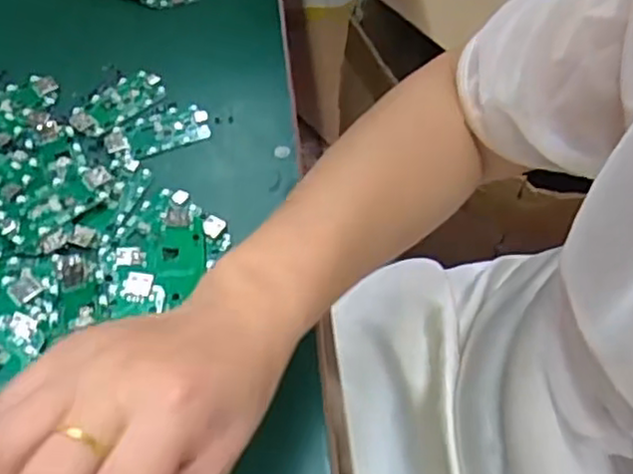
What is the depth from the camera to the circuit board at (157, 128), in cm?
45.0
